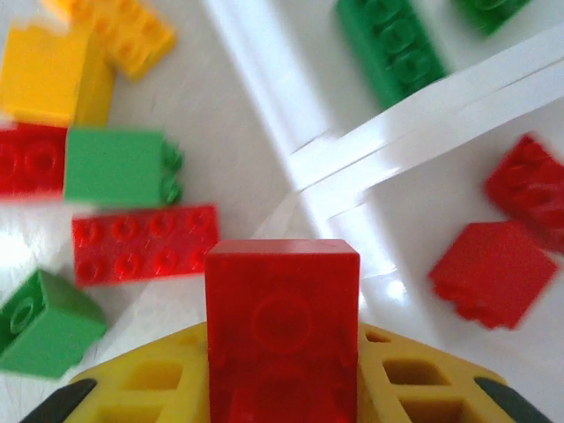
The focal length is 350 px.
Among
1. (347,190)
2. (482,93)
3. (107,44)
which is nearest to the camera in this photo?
(482,93)

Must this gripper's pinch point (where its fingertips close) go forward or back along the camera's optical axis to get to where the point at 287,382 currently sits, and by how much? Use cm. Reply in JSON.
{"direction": "back", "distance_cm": 2.9}

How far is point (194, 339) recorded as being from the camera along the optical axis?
0.255 feet

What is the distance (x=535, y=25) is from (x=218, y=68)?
0.18 meters

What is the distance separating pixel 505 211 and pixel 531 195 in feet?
0.06

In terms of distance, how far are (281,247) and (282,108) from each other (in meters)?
0.09

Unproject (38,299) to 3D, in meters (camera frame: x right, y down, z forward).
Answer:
(-0.106, 0.038, 0.151)

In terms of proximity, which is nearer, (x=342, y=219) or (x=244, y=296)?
(x=244, y=296)

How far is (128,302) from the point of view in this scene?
0.554 ft

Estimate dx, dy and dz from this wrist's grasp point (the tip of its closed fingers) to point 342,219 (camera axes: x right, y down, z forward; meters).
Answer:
(0.025, -0.032, 0.047)

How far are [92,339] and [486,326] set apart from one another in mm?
176

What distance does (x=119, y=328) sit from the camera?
0.17 metres

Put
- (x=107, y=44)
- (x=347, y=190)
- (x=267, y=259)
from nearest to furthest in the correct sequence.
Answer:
(x=267, y=259) < (x=347, y=190) < (x=107, y=44)

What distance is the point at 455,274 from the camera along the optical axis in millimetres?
158

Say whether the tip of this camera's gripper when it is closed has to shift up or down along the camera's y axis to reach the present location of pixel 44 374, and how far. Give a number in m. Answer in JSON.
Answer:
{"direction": "down", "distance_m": 0.034}

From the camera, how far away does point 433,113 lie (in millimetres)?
105

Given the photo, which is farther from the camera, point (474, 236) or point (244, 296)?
point (474, 236)

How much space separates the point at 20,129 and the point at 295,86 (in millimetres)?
120

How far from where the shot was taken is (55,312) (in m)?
0.14

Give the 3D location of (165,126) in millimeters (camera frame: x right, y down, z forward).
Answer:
(-58, -44, 177)

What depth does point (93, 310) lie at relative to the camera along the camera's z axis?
0.524 ft

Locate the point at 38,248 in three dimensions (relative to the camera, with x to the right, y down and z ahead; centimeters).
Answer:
(-11.7, 1.8, 16.7)

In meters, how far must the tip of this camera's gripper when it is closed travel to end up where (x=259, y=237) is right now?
0.09

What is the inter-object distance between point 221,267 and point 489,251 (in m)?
0.14

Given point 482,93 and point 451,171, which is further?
point 451,171

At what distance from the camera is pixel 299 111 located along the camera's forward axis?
13.9 centimetres

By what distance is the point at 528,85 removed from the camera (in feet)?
0.35
